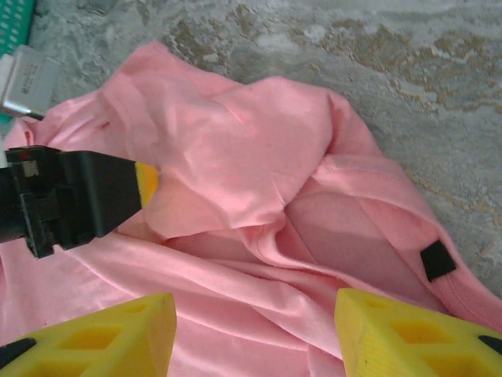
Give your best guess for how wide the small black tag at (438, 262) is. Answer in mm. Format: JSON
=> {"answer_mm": 15}
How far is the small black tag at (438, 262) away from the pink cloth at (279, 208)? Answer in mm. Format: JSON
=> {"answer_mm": 90}
